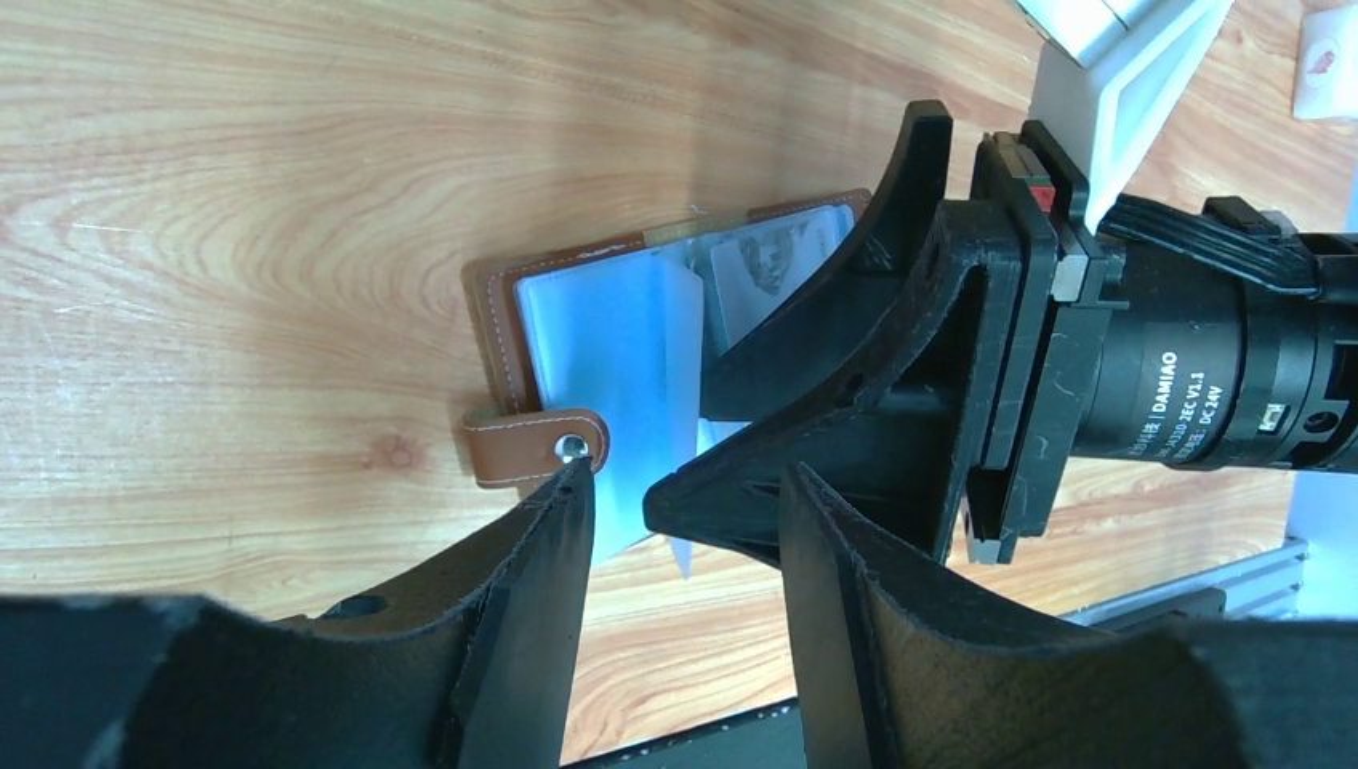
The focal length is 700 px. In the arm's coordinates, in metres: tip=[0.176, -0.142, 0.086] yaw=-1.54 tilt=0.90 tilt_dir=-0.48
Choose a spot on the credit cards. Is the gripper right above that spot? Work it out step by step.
Credit cards: at (774, 258)
Where the gripper would land: (579, 428)
Error right in the picture ≈ 0.083 m
Error up in the picture ≈ 0.051 m
Picture right, in the arm's axes = (cos(yaw), sin(yaw)) = (cos(-1.54), sin(-1.54)) = (0.031, -1.000)
Picture up, in the arm's axes = (-sin(yaw), cos(yaw)) = (1.000, 0.031)
Move = error right · picture right + error up · picture up = 0.083 · (0.031, -1.000) + 0.051 · (1.000, 0.031) = (0.054, -0.081) m
New position = tip + move = (0.176, -0.142) + (0.054, -0.081) = (0.230, -0.223) m
Length of the move = √(0.054² + (-0.081)²) = 0.097 m
Lined up (within 0.02 m)? 0.097 ≥ 0.02, so no
